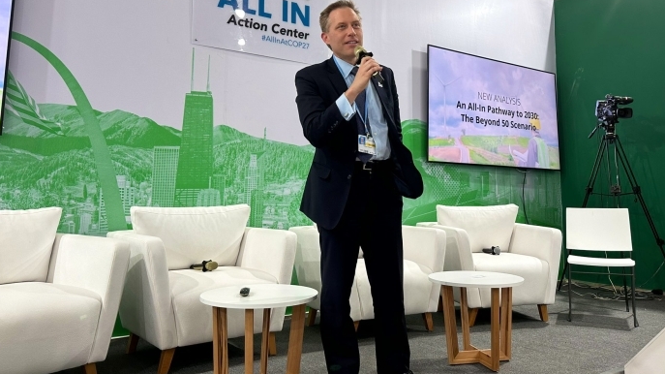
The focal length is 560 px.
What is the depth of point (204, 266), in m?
3.091
